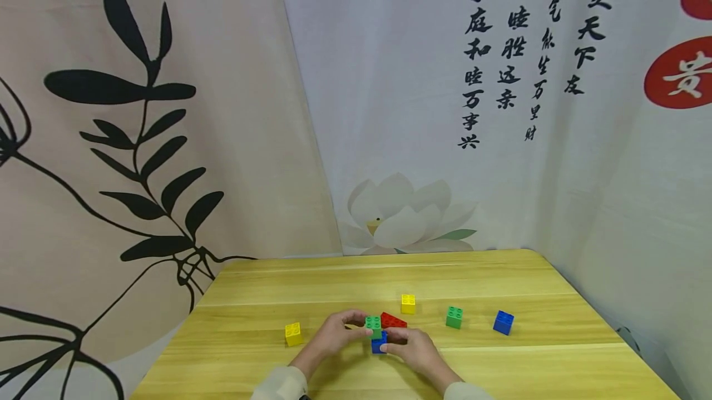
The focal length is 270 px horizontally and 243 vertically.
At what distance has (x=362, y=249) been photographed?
0.846 m

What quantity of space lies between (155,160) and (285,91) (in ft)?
1.132

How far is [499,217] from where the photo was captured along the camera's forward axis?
0.777 m

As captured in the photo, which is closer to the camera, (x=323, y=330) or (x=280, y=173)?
(x=323, y=330)

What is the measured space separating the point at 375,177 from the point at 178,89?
1.594ft

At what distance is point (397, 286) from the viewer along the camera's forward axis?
72.6cm

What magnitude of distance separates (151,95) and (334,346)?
66.7 cm

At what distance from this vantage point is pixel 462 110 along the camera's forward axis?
2.004 feet

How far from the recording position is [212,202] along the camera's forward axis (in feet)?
2.388

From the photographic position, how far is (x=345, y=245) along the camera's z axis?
83.6 centimetres

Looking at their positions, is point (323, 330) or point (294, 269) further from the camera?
point (294, 269)

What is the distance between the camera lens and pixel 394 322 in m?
0.603

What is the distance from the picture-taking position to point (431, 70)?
568 mm

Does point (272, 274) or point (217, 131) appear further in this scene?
point (272, 274)

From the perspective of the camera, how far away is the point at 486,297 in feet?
2.206

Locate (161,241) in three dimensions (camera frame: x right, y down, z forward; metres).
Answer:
(-0.458, 0.104, 0.612)

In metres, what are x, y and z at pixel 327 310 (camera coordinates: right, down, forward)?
(-0.085, 0.309, 0.674)

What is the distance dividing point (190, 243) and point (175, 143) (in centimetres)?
28.1

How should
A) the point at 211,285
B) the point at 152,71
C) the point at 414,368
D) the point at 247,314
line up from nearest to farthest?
the point at 414,368 → the point at 152,71 → the point at 247,314 → the point at 211,285

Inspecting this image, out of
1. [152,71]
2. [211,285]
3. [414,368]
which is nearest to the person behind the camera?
[414,368]

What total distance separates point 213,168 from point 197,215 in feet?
0.500

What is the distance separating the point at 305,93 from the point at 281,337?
0.608 metres

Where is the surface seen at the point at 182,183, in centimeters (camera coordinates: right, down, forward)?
(-44.3, -4.7, 66.2)
